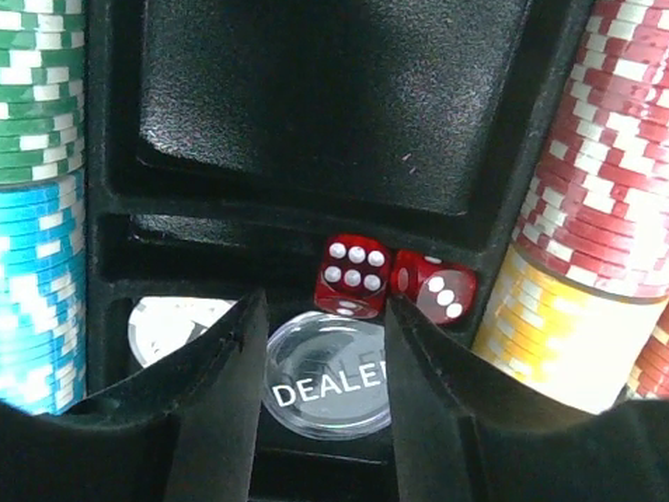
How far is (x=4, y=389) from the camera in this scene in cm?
13.0

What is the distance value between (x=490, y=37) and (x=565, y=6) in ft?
0.066

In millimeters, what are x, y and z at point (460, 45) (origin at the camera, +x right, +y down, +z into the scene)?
(31, -51, 133)

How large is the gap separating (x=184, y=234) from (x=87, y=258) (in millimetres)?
27

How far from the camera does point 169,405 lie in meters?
0.074

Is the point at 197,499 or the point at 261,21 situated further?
the point at 261,21

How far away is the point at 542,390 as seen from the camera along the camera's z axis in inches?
5.40

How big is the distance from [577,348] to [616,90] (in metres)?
0.059

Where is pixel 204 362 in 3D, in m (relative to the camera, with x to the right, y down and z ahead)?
(-0.022, 0.019, 0.094)

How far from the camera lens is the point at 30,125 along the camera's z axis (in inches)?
4.20

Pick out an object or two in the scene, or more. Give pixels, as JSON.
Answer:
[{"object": "clear round DEALER button", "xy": [323, 394]}]

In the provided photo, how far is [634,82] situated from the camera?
4.20 inches

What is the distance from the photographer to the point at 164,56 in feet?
0.431

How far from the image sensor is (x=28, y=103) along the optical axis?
10.5cm

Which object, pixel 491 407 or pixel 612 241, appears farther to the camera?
pixel 612 241

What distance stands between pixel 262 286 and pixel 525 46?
91 mm

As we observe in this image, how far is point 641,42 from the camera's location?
10.4 cm

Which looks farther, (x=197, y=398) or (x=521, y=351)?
(x=521, y=351)
